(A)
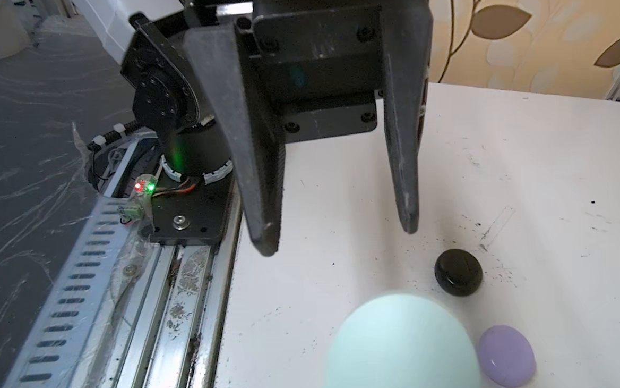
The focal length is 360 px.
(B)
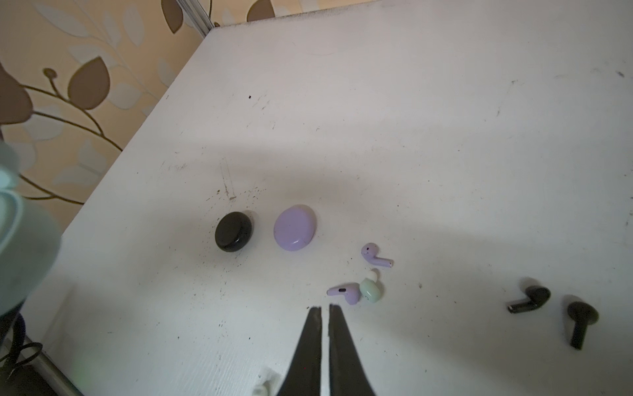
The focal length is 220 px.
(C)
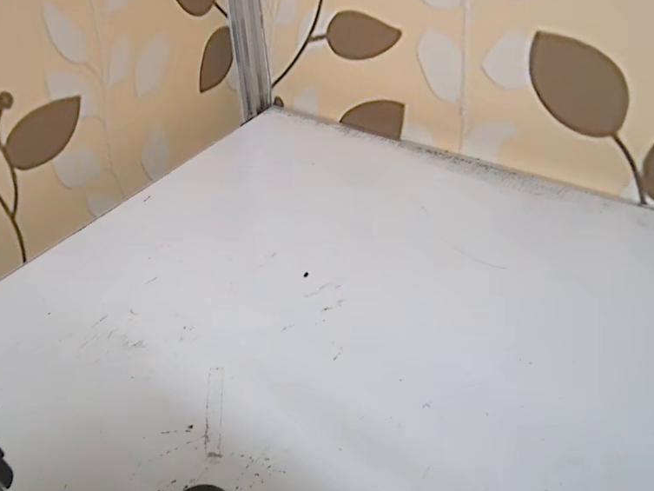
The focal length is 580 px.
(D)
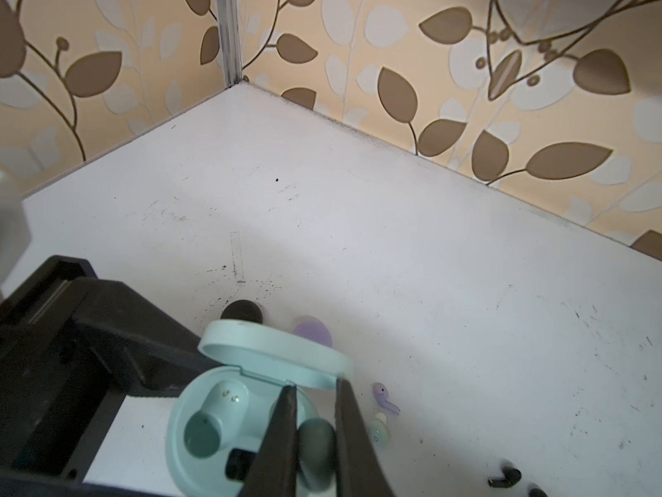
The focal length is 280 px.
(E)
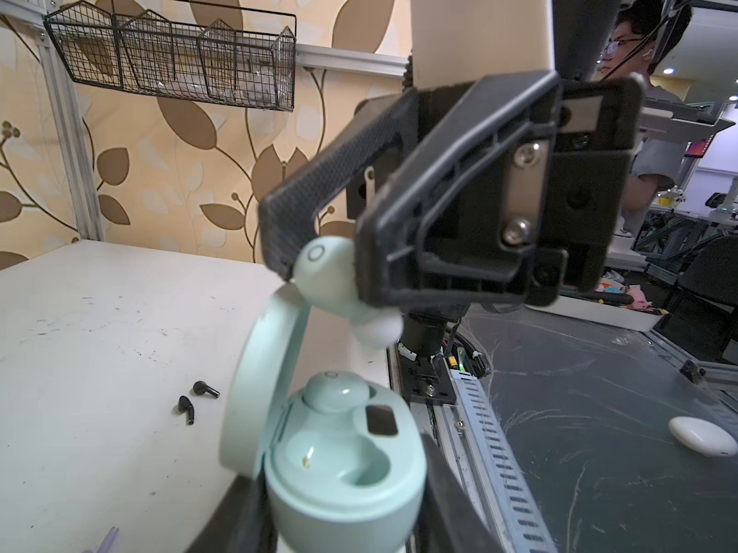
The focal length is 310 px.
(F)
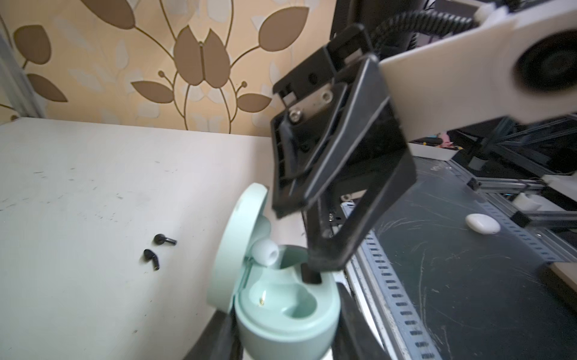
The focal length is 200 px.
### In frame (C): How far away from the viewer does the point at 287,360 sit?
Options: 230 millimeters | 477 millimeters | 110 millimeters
477 millimeters

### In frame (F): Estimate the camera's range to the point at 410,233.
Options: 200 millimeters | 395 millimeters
395 millimeters

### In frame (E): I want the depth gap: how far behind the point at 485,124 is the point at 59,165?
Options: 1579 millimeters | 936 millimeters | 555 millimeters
555 millimeters

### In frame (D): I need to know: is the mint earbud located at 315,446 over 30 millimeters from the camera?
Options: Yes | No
Yes

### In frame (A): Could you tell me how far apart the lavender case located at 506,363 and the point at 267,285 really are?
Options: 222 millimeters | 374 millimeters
222 millimeters

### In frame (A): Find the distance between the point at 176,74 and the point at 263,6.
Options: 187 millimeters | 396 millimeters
187 millimeters

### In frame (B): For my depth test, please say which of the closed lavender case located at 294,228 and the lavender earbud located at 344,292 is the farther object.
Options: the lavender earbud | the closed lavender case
the closed lavender case

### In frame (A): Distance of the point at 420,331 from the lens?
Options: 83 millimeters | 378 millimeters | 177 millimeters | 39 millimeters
83 millimeters

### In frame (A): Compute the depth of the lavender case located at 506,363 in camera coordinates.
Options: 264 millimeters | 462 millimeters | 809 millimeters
264 millimeters

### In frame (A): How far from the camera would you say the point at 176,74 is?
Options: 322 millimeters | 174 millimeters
322 millimeters

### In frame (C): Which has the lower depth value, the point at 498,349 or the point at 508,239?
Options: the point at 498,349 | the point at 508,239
the point at 498,349

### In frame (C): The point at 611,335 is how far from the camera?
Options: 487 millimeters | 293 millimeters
487 millimeters

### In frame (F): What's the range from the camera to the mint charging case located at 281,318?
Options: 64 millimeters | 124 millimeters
64 millimeters

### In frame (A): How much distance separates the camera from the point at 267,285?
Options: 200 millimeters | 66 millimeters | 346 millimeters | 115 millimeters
346 millimeters

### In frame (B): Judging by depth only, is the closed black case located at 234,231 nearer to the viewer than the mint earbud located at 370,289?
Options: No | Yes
No

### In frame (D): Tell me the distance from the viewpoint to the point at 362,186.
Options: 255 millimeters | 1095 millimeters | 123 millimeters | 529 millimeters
529 millimeters

